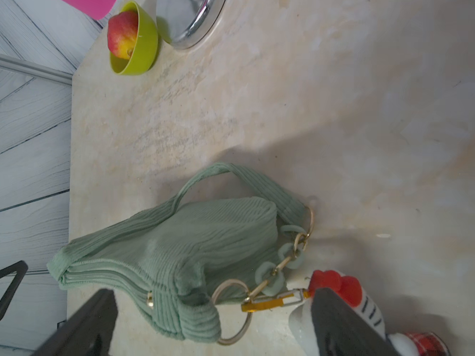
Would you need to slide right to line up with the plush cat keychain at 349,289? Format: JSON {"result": true}
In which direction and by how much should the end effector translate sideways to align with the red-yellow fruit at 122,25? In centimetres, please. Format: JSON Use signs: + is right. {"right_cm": -14.5}
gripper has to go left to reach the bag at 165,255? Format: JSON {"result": true}
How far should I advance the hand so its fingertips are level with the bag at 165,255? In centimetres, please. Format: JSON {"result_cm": 4.9}
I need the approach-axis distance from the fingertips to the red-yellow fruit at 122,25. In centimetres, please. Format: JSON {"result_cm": 35.5}
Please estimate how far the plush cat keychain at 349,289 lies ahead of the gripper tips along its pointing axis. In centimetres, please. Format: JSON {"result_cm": 3.8}
